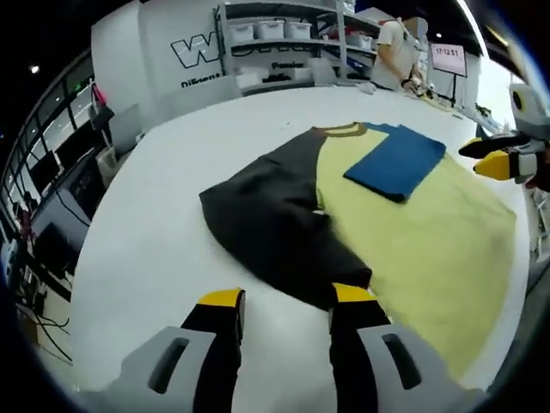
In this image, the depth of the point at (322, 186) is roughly 8 in.
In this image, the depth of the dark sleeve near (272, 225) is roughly 6 in.
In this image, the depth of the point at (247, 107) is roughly 23 in.
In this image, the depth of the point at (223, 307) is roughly 3 in.
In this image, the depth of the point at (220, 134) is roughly 16 in.
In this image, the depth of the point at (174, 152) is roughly 14 in.
